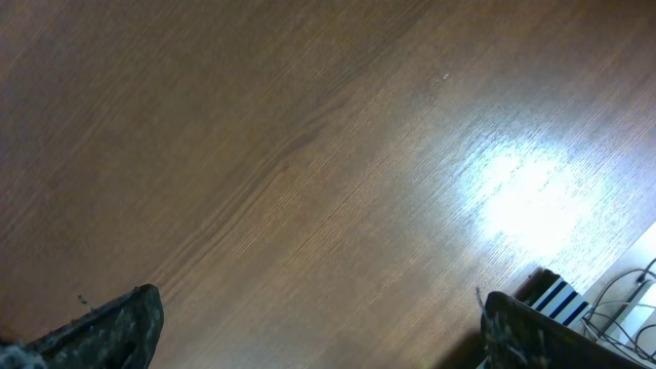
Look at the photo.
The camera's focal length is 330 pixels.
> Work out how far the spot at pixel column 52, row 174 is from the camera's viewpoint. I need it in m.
I'd say 0.353 metres.
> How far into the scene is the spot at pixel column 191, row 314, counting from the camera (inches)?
About 15.0 inches.
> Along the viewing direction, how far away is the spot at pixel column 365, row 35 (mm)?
Looks like 359 millimetres.
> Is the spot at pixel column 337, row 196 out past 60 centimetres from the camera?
no
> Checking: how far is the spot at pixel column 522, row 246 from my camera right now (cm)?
I'd say 40.2 centimetres.
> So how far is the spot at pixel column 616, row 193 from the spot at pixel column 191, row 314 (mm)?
Looks like 531 millimetres.
